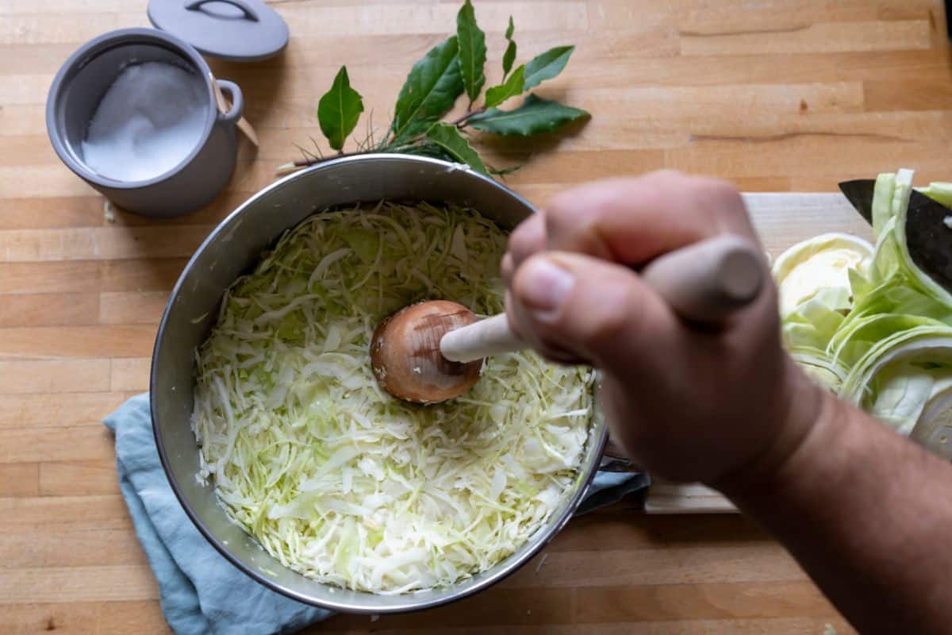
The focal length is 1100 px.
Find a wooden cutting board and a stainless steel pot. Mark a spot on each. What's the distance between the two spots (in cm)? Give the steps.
Wooden cutting board: pixel (776, 239), depth ≈ 73.1 cm
Stainless steel pot: pixel (238, 261), depth ≈ 67.6 cm
Gap across the image ≈ 34.6 cm
Depth gap = 73.1 − 67.6 = 5.5 cm
Straight-line distance = √(gap across the image² + depth gap²) = √(34.6² + 5.5²) = 35.0 cm
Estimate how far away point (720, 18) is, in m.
0.77
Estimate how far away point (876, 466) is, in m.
0.47
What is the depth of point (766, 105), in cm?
76.5
